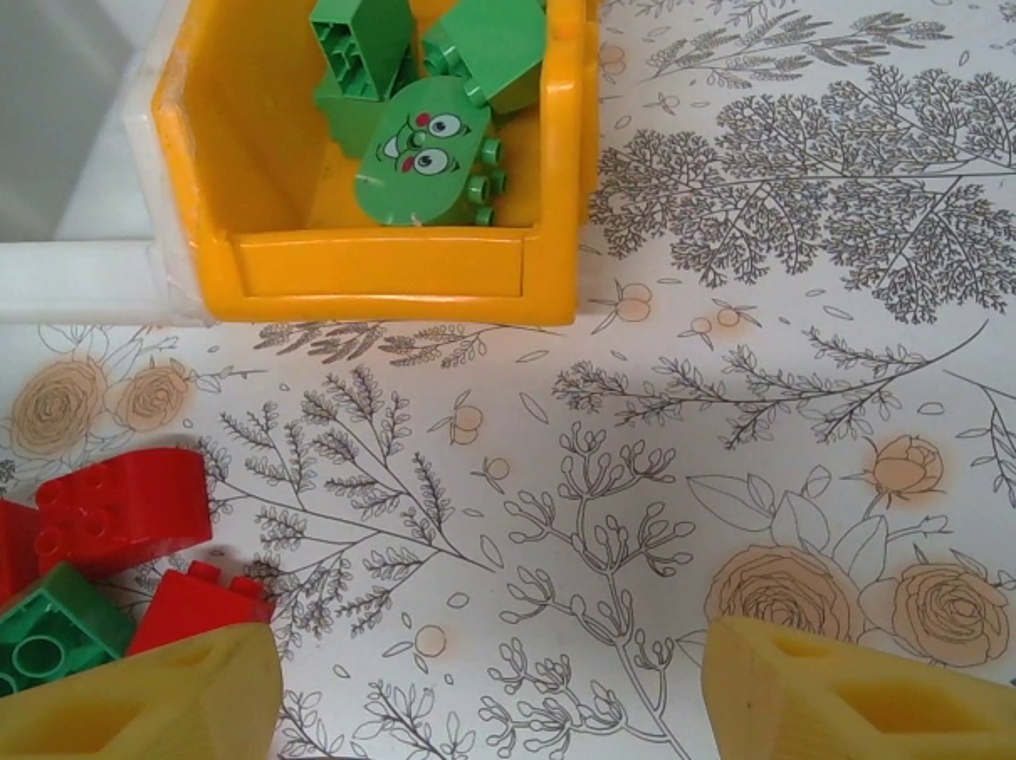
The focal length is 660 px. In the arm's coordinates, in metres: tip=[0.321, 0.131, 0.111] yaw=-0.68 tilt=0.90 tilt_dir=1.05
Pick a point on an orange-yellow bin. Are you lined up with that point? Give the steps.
Orange-yellow bin: at (387, 269)
Spot straight below the gripper: (558, 682)
Offset right in the image ≈ -0.040 m
Offset up in the image ≈ 0.113 m
Image right, in the arm's axes = (cos(yaw), sin(yaw)) = (cos(-0.68), sin(-0.68)) = (0.778, -0.629)
Image up, in the arm's axes = (-sin(yaw), cos(yaw)) = (0.629, 0.778)
Move = offset right * image right + offset up * image up = -0.040 * (0.778, -0.629) + 0.113 * (0.629, 0.778) = (0.040, 0.113) m
Target = tip + move = (0.321, 0.131) + (0.040, 0.113) = (0.361, 0.244) m
Length of the move = sqrt(0.040^2 + 0.113^2) = 0.120 m
Lined up (within 0.02 m)? 0.120 >= 0.02, so no
